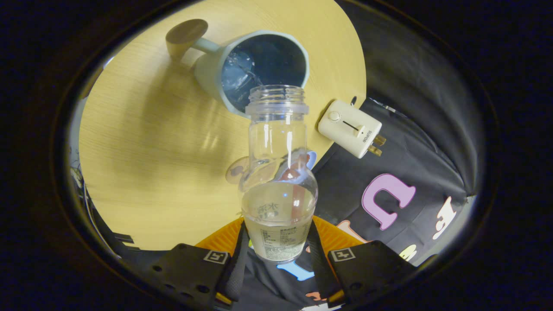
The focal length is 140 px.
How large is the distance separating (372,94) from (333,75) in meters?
0.636

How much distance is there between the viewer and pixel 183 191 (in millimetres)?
259

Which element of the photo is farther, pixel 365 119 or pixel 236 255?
pixel 365 119

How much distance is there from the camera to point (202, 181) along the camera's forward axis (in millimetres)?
280

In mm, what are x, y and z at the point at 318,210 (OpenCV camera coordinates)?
(232, 336, 781)

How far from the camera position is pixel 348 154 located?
796 millimetres

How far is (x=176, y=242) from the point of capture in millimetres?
349

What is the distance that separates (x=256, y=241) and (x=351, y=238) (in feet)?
0.271

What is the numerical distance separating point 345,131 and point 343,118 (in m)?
0.044

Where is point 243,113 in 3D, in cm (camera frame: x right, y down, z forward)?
(-3.3, -4.9, 11.7)

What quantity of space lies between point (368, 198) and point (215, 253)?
837 mm

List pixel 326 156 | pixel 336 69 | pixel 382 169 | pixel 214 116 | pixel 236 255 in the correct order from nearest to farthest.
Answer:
pixel 236 255, pixel 214 116, pixel 336 69, pixel 382 169, pixel 326 156

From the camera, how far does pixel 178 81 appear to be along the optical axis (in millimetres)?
123

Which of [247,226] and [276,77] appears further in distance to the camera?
[276,77]

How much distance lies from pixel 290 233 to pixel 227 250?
0.168 feet

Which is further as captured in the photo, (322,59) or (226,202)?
(226,202)

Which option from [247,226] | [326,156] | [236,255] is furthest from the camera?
[326,156]

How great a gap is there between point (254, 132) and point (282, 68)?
108 mm

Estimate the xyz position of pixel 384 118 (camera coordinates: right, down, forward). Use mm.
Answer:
(701, -327, 712)

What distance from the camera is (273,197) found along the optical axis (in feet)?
0.295

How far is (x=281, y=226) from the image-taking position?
0.301 feet

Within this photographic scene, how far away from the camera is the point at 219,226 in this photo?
0.462m

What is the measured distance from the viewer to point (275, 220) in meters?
0.091
